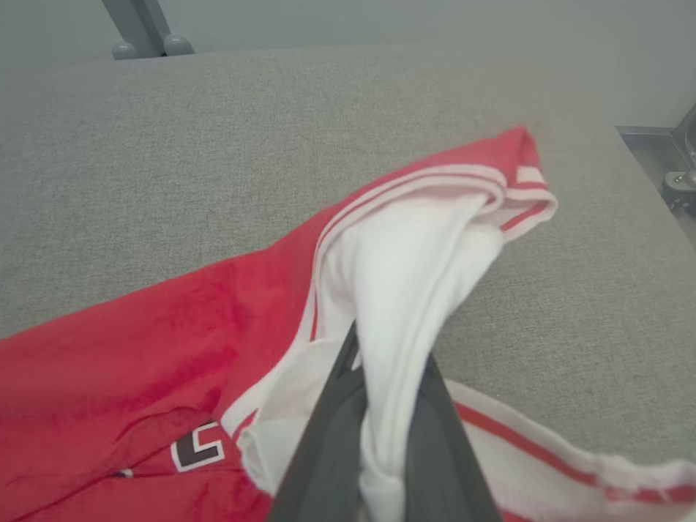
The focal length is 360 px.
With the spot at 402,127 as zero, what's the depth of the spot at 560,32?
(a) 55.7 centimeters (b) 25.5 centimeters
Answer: (b)
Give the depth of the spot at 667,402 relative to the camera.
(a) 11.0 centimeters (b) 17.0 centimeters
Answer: (b)
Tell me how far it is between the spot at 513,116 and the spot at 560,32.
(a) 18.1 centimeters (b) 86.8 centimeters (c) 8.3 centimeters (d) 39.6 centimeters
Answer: (d)
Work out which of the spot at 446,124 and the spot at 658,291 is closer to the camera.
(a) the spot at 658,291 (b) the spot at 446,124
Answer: (a)
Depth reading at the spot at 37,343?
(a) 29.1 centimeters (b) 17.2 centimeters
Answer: (b)
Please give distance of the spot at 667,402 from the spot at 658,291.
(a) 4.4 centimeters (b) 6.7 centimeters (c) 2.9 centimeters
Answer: (b)
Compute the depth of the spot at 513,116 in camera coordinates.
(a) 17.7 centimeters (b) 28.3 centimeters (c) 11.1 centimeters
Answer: (b)
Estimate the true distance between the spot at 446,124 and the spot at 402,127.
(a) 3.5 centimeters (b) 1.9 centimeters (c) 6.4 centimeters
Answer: (a)
